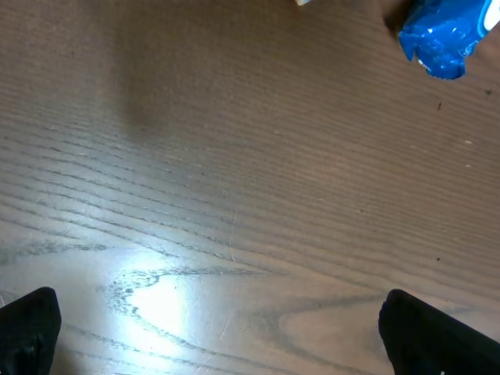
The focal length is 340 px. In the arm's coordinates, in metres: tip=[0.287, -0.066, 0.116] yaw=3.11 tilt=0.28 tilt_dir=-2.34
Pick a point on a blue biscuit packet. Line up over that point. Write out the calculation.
Blue biscuit packet: at (448, 24)
Where the gripper would land: (178, 191)
Gap right in the image ≈ 0.145 m
Gap up in the image ≈ 0.099 m
Image right, in the arm's axes = (cos(yaw), sin(yaw)) = (cos(3.11), sin(3.11)) = (-1.000, 0.032)
Image up, in the arm's axes = (-sin(yaw), cos(yaw)) = (-0.032, -1.000)
Move = gap right × image right + gap up × image up = 0.145 × (-1.000, 0.032) + 0.099 × (-0.032, -1.000) = (-0.148, -0.094) m
Goal = tip + move = (0.287, -0.066) + (-0.148, -0.094) = (0.139, -0.160) m
Distance to move = √((-0.148)² + (-0.094)²) = 0.175 m
Lined up before moving (within 0.02 m)? 0.175 ≥ 0.02, so no
